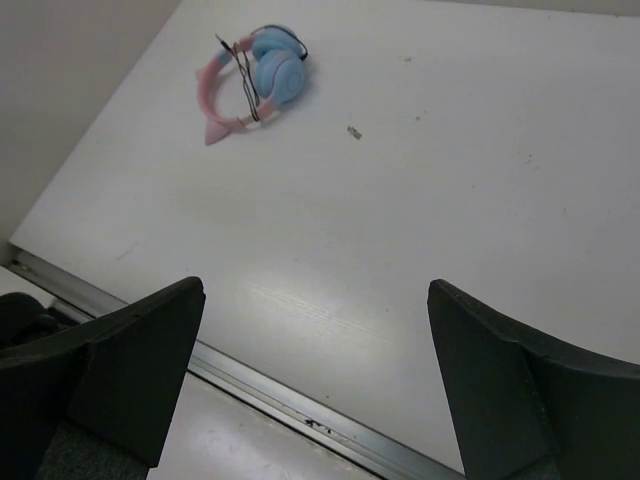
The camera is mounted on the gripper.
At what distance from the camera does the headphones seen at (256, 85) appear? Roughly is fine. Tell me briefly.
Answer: Around 652 mm.
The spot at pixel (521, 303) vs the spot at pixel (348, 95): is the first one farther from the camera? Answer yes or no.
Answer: no
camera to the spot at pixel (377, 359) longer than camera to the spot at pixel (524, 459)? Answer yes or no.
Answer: yes
